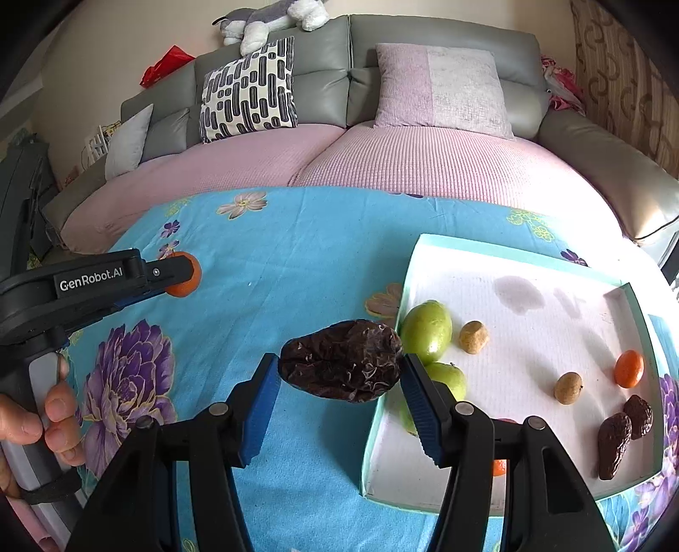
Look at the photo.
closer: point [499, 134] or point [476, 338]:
Point [476, 338].
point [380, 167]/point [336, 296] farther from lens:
Point [380, 167].
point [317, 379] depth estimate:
10.4 cm.
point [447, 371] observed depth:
14.3 cm.
